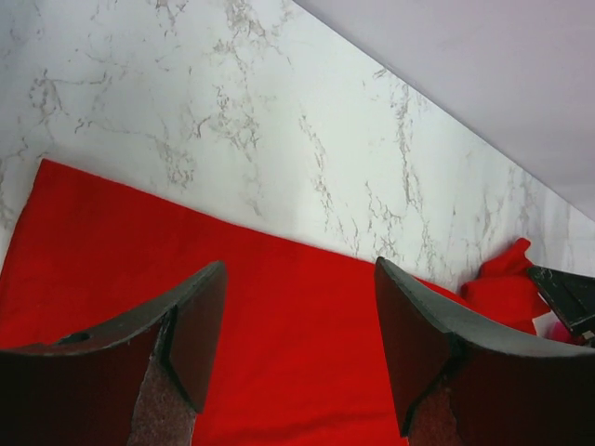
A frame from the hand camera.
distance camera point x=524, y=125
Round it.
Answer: 36 cm.
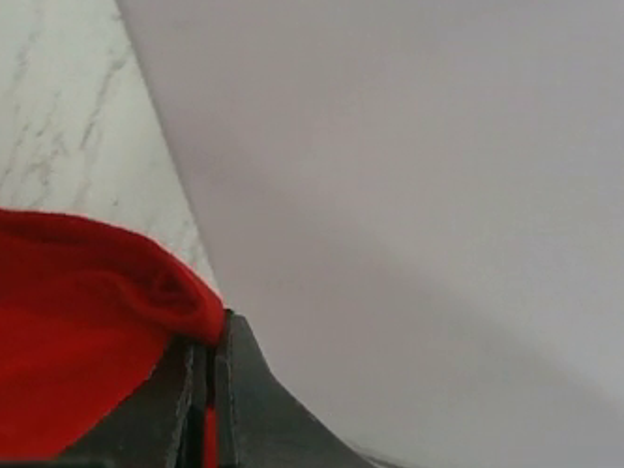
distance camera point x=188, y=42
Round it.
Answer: 60 cm.
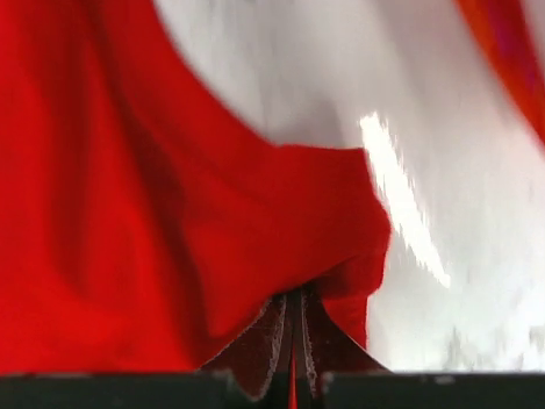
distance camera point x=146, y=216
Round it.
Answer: 14 cm.
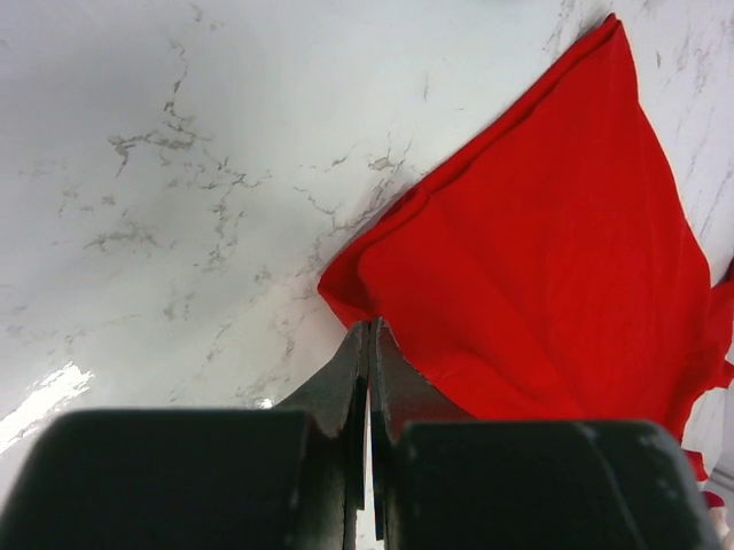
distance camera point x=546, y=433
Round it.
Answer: 3 cm.
